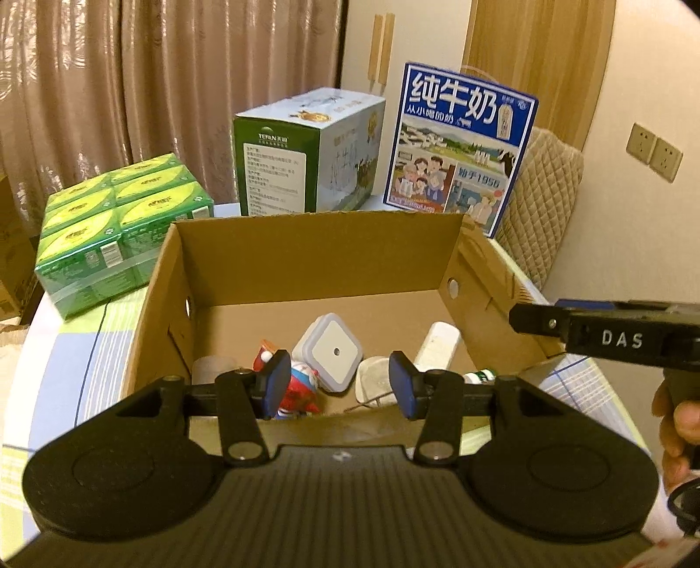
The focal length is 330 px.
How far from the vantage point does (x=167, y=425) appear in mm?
65

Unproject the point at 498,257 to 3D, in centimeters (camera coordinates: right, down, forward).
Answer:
(16.1, -2.2, 30.9)

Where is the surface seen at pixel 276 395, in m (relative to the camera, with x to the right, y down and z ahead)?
(-0.023, 0.042, 0.111)

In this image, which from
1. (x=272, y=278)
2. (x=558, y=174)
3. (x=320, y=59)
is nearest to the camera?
(x=272, y=278)

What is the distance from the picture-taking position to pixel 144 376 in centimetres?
19.1

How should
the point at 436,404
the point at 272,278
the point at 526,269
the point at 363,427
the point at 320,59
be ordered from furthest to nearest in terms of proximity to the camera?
the point at 320,59 → the point at 526,269 → the point at 272,278 → the point at 363,427 → the point at 436,404

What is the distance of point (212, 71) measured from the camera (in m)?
1.015

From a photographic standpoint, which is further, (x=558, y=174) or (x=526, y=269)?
(x=526, y=269)

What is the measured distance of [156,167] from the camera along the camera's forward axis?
1.542 ft

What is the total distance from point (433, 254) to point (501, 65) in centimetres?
46.2

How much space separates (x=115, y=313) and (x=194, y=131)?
3.539 feet

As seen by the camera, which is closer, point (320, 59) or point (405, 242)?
point (405, 242)

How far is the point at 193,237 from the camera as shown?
31.5cm

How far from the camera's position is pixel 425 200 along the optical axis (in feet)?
1.907

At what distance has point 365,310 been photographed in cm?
41.0

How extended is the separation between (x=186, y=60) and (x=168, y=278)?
1186 mm

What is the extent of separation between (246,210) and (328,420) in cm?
35.2

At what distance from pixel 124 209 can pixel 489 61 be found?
68.6cm

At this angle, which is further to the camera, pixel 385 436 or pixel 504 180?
pixel 504 180

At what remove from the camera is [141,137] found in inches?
39.85

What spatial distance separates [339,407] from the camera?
0.306 m

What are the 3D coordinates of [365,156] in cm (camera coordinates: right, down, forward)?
(4.1, -20.6, 52.4)

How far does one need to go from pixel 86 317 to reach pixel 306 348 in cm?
31.8
